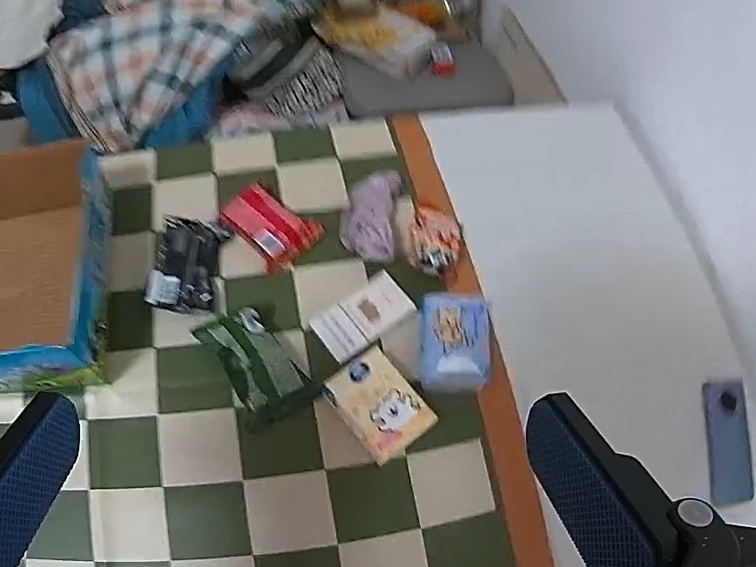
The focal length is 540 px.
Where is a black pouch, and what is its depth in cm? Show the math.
Position in the image: (185, 266)
Endpoints: (154, 260), (218, 272)
Size in pixels = sqrt((218 - 154)**2 + (272 - 260)**2) = 65 px
Real size ~ 7.5 cm
Depth = focal length * real size / size in pixels = 540 * 7.5 / 65 = 62.3 cm
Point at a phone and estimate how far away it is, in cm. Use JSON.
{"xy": [727, 440], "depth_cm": 47.0}
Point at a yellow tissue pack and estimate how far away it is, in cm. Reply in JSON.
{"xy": [381, 415], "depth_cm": 48.0}
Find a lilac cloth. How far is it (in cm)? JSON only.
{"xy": [373, 213], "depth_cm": 60.8}
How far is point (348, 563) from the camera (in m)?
0.444
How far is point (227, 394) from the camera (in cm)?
53.5
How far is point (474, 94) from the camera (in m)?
1.170
